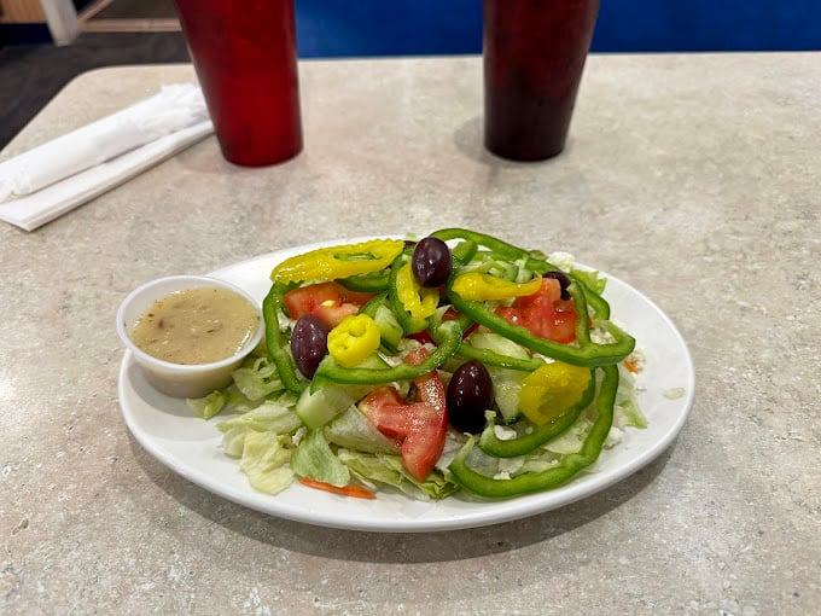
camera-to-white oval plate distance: 16 in
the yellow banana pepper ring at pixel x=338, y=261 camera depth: 18 in
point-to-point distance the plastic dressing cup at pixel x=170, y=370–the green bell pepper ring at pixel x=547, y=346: 7 in
